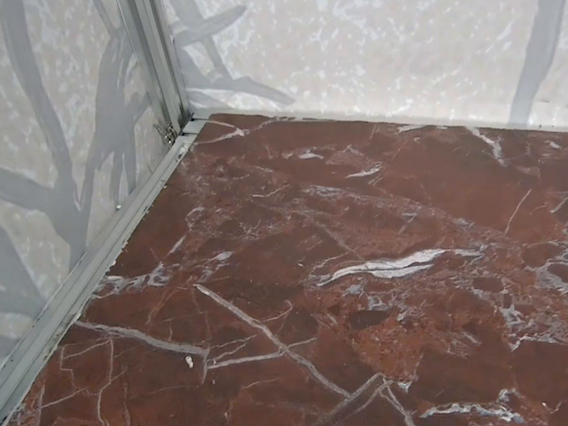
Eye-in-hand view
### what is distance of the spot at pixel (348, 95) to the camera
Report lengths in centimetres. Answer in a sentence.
It's 50.3 centimeters away.

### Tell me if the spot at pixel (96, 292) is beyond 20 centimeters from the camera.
yes

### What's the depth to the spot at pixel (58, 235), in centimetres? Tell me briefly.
Roughly 40.8 centimeters from the viewpoint.

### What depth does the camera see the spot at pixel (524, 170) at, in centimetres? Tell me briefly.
Depth: 38.3 centimeters.

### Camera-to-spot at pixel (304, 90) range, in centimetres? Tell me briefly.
Approximately 51.5 centimeters.

